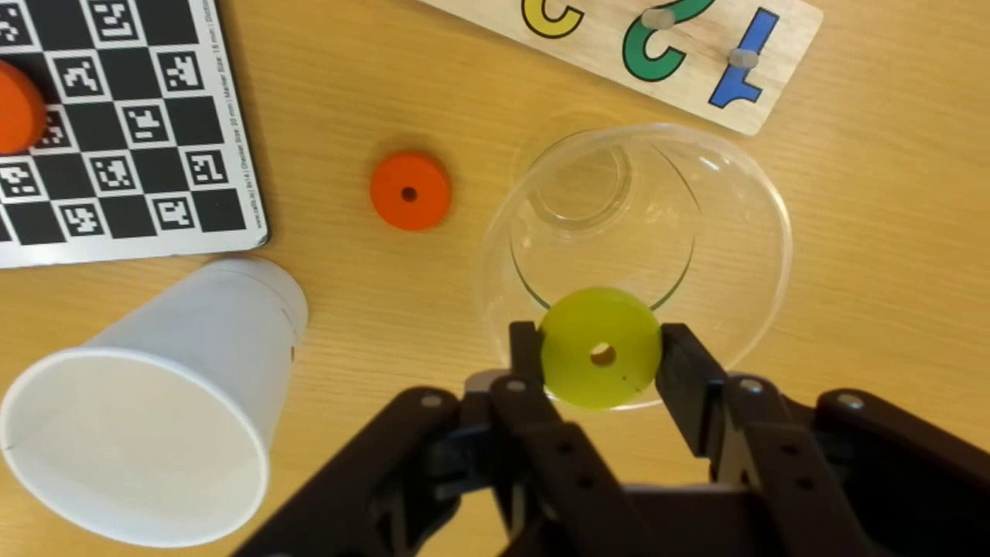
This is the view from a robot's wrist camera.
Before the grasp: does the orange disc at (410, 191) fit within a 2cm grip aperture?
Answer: no
